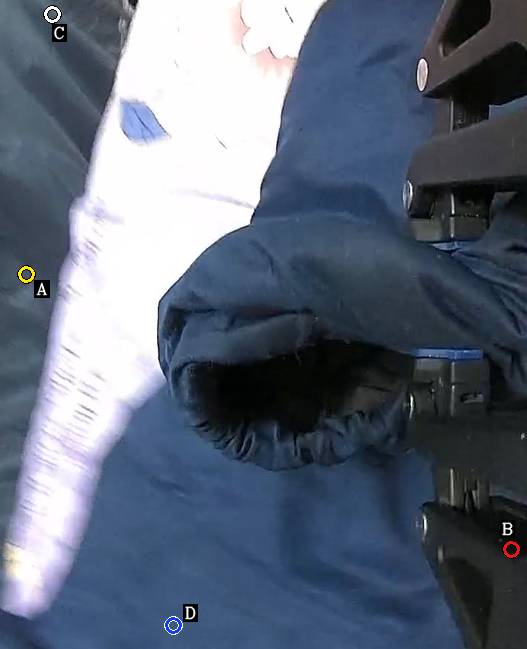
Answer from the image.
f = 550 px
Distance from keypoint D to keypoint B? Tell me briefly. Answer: Just about 20.4 cm.
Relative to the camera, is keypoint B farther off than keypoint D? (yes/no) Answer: No.
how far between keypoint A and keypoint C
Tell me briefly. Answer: Estimated: 33.6 cm.
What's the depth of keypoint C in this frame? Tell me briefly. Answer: Maybe 58.7 cm.
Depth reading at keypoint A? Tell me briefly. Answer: Roughly 65.4 cm from the viewpoint.
